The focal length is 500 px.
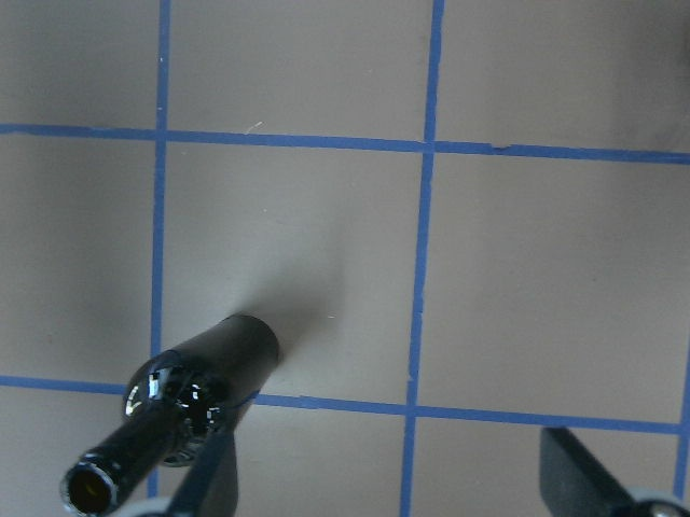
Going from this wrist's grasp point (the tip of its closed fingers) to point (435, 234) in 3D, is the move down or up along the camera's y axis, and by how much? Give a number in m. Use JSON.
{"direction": "up", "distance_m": 0.079}

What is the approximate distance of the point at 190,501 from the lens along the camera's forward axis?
110 millimetres

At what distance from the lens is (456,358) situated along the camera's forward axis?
17.42 inches

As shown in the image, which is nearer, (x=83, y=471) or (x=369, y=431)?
(x=83, y=471)

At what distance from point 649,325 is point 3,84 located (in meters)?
0.614

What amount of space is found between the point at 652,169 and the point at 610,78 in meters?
0.087

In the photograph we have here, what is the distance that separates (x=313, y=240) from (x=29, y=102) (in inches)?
11.19

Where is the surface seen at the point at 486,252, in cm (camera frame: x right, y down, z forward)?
(11.9, -0.2, 43.7)

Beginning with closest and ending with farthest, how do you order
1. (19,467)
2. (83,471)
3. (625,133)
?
(83,471) → (625,133) → (19,467)

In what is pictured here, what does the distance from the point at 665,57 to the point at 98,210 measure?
1.683 feet

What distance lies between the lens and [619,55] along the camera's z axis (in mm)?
424

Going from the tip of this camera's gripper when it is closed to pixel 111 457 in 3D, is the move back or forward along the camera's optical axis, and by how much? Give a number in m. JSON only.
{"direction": "forward", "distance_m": 0.069}

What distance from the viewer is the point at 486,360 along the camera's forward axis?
44.2cm

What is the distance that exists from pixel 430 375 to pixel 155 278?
0.262m

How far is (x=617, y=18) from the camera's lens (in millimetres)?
422

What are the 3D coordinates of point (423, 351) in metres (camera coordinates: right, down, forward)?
(0.064, 0.086, 0.443)

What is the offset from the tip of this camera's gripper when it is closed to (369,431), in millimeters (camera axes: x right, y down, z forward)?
(5, 99, 289)

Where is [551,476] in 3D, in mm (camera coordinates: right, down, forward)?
(55, 61, 137)

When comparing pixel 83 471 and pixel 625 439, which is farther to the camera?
pixel 625 439

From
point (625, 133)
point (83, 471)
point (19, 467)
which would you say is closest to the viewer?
point (83, 471)

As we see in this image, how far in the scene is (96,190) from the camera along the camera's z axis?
44.7 centimetres

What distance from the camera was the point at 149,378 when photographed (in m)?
0.297

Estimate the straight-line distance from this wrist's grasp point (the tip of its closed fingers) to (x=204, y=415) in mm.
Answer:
167

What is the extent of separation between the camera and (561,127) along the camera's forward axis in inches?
16.89

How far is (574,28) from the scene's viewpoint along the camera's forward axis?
0.424 m

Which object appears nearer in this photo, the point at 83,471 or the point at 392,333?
the point at 83,471

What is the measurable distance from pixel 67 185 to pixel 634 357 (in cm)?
52.7
